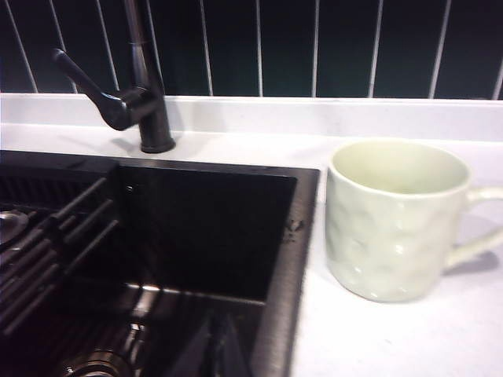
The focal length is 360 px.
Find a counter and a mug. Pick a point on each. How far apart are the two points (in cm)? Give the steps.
Counter: pixel (377, 338), depth ≈ 23.0 cm
Mug: pixel (393, 221), depth ≈ 21.4 cm
Offset across the image ≈ 7.7 cm
Depth offset = 23.0 − 21.4 = 1.6 cm
Straight-line distance = √(offset across the image² + depth offset²) = √(7.7² + 1.6²) = 7.9 cm
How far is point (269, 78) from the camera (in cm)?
51.6
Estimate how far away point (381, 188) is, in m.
0.290
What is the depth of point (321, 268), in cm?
29.0
